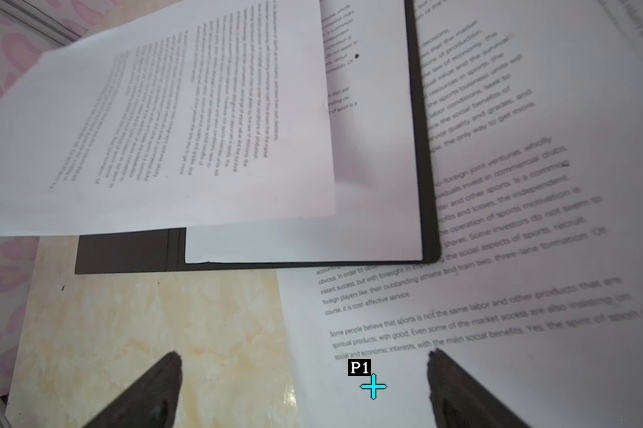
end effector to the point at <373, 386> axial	3 cm
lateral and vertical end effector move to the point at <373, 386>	4 cm to the right / 6 cm down
